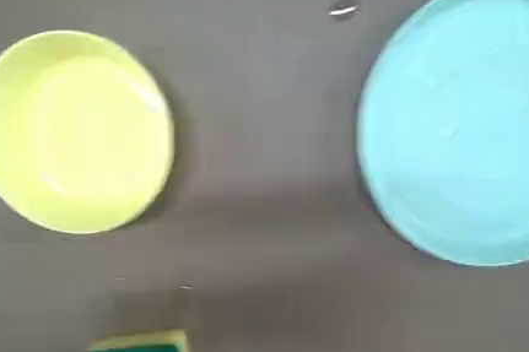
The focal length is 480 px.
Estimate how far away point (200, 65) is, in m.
0.313
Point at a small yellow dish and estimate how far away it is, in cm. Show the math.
Pixel: (73, 120)
Endpoints: (9, 203), (136, 60)
Span in the image = sqrt((136 - 9)^2 + (203 - 60)^2) = 191 px
Physical span: about 12.1 cm
Distance from the camera = focal length * physical span / span in the image = 480 * 12.1 / 191 = 30.4 cm
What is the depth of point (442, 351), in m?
0.358
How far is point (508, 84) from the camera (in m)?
0.312
